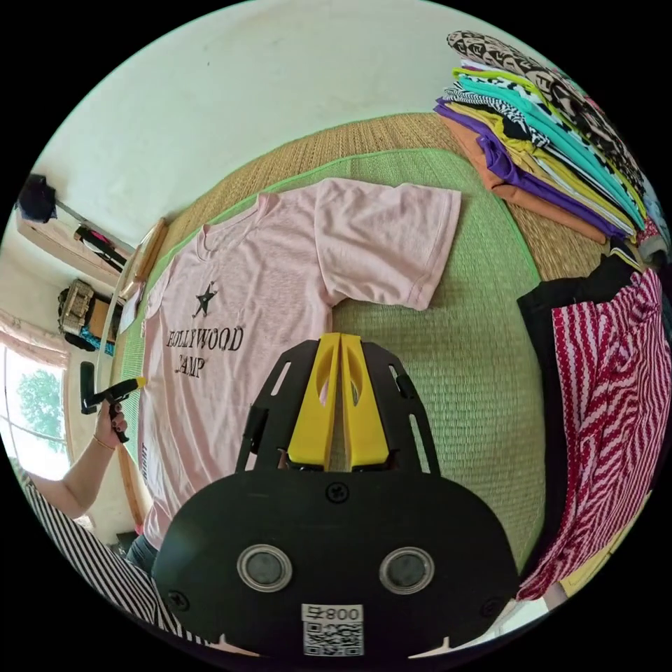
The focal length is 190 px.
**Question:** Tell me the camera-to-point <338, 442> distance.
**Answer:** 6.4 in.

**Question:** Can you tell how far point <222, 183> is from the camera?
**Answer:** 17.5 in.

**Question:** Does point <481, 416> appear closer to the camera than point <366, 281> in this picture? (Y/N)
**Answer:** Y.

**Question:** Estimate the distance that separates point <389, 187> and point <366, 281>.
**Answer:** 6.1 in.

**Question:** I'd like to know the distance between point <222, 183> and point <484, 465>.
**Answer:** 33.4 in.

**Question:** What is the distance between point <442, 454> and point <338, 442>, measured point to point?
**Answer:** 3.6 in.

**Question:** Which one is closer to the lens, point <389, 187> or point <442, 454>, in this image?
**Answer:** Point <442, 454>.

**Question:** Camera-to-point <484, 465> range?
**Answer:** 4.4 in.

